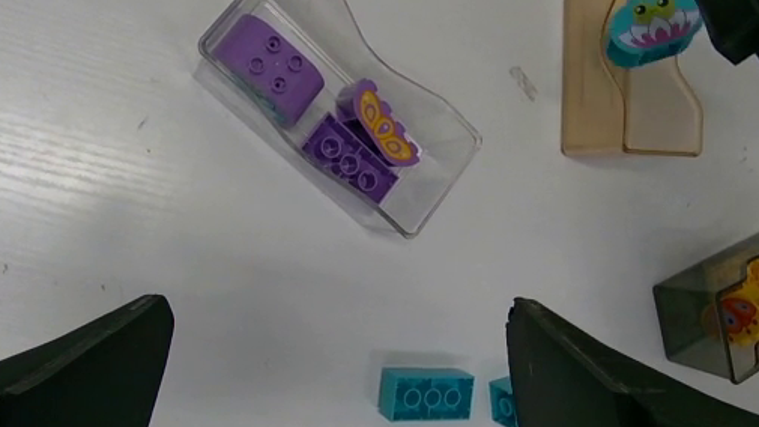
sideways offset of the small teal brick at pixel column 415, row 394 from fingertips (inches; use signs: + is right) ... 2.0
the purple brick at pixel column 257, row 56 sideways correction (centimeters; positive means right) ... -4.7
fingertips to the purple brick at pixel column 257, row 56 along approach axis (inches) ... 8.1
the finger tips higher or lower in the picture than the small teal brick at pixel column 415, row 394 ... higher
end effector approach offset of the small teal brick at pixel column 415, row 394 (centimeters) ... 9.6
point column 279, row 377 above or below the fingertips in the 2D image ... below
